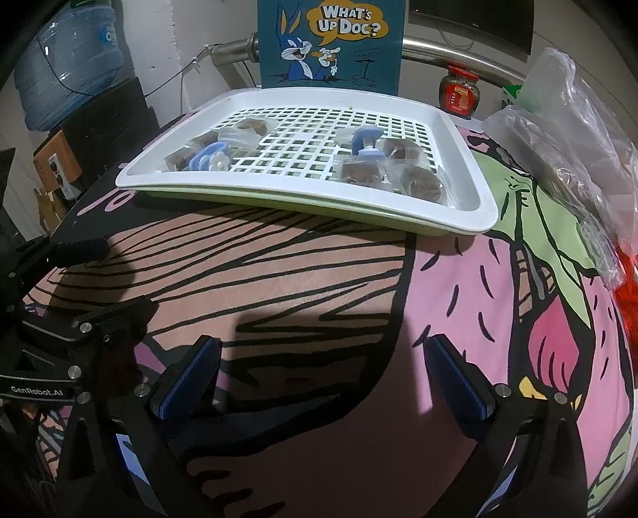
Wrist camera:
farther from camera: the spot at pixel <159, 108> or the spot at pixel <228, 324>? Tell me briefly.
The more distant is the spot at pixel <159, 108>.
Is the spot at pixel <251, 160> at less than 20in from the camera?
yes
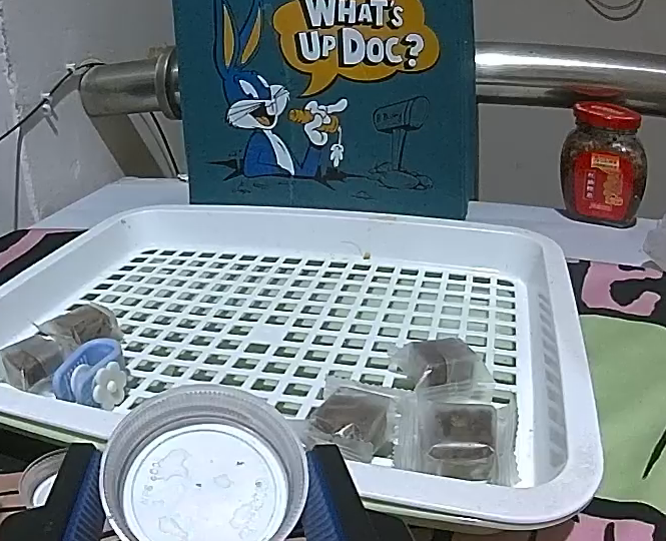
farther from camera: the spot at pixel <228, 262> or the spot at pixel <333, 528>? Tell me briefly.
The more distant is the spot at pixel <228, 262>.
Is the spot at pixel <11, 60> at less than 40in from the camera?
yes
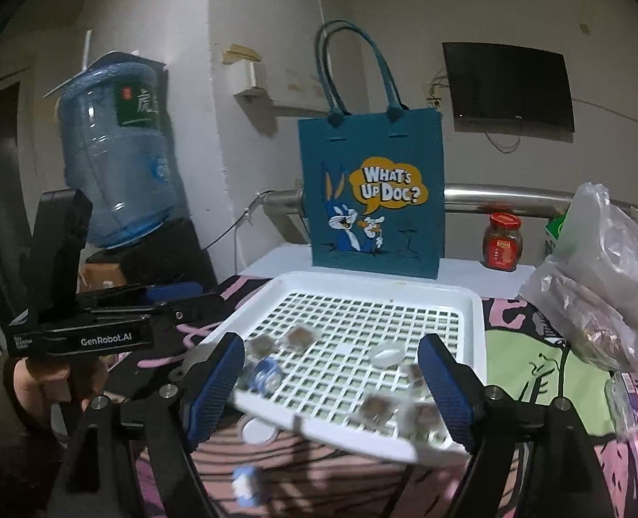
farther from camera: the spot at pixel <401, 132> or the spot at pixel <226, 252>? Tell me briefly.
The more distant is the spot at pixel <226, 252>.
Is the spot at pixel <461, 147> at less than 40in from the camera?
no
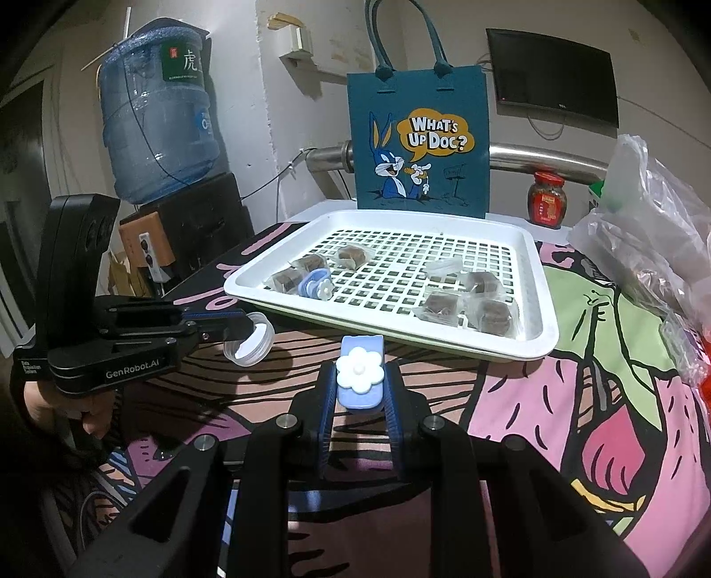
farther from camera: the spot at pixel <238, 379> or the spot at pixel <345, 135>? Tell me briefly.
The more distant is the spot at pixel <345, 135>.
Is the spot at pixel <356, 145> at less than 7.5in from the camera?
no
